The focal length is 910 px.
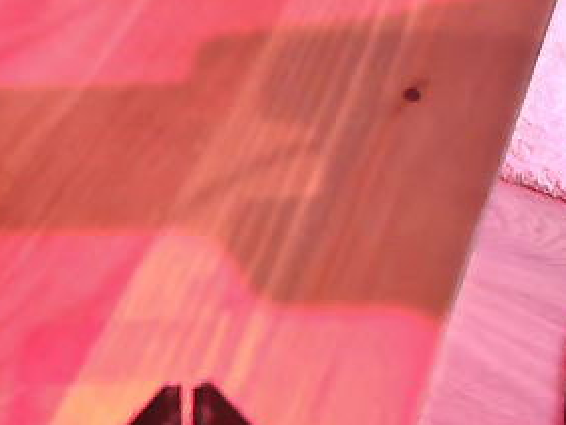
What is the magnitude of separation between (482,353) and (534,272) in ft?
0.458

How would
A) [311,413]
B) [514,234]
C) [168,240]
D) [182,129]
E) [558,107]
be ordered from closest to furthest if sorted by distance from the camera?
1. [311,413]
2. [168,240]
3. [182,129]
4. [514,234]
5. [558,107]

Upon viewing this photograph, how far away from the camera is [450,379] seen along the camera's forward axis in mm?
1085

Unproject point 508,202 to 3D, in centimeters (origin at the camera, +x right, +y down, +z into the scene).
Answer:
(28.8, -1.3, 123.5)

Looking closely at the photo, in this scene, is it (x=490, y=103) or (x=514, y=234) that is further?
(x=514, y=234)

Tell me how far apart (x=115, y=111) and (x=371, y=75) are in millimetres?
87

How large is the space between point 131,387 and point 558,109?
118.9 centimetres

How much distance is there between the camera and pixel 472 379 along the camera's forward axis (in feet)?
3.577

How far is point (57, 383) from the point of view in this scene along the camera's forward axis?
0.234 meters

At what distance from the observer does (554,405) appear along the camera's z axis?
42.92 inches

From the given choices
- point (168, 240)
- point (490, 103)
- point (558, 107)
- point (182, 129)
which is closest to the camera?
point (168, 240)

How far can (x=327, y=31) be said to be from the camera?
320 mm

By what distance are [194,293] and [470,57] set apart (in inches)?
5.30

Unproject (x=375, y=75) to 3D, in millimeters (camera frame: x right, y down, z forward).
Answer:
(31, -46, 312)

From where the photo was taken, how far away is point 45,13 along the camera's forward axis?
30.2cm

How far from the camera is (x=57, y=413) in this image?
0.229 metres

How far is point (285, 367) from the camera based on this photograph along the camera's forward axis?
0.249 metres

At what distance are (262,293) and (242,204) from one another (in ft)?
0.099

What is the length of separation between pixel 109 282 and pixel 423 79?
0.429 feet

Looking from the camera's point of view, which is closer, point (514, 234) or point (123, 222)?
point (123, 222)

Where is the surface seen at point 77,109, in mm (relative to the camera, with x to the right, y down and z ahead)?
(-65, -33, 283)

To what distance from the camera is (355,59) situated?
315 millimetres

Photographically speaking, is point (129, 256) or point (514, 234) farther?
point (514, 234)
